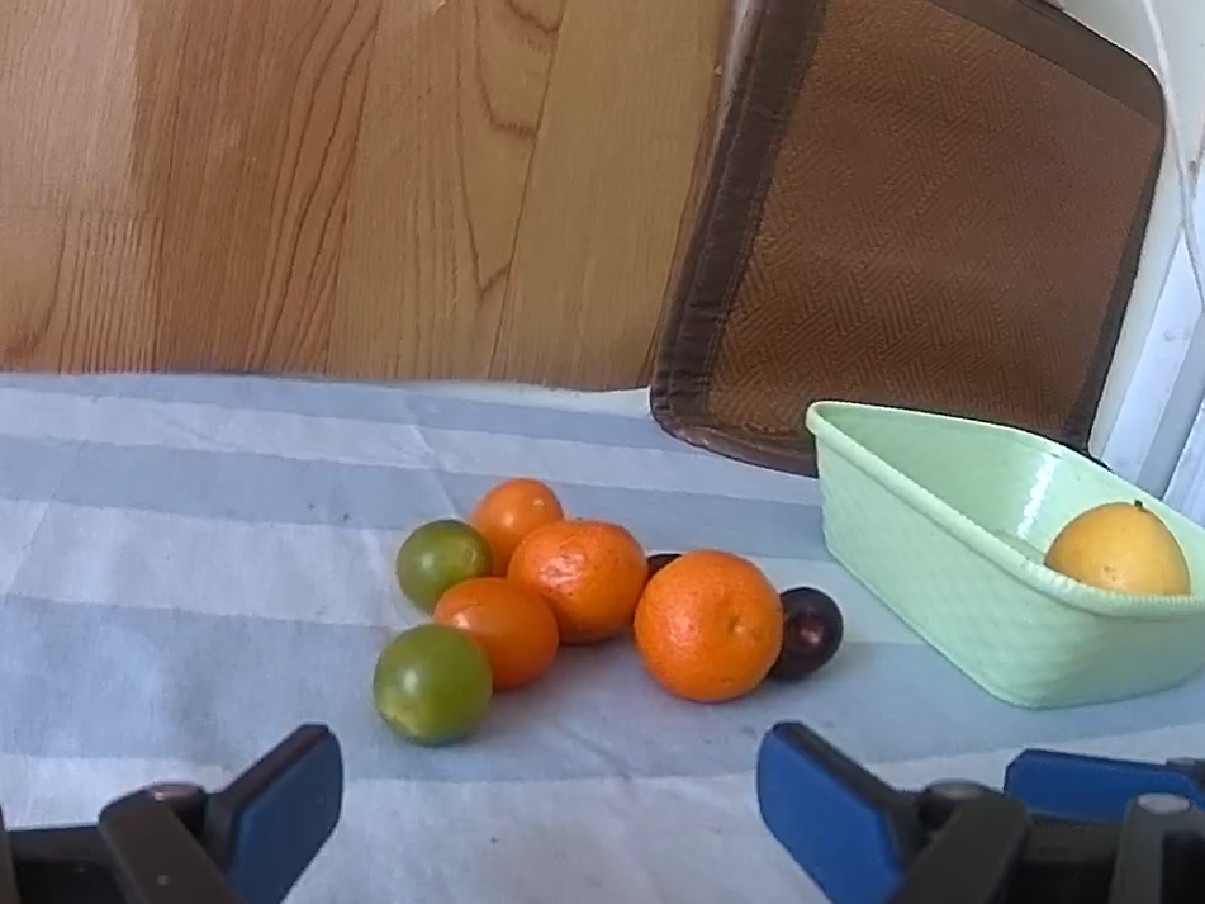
**Question:** right or left: where does the green fruit near x=430, y=682 have to go to get to the light green basket near x=944, y=516?
**Answer:** right

**Question:** On the screen, to get to the light green basket near x=944, y=516, which vertical direction does the green fruit near x=430, y=682 need to take?
**Answer:** up

**Question:** Looking at the gripper camera image, is the green fruit near x=430, y=682 narrower than 7 cm?
**Answer:** yes

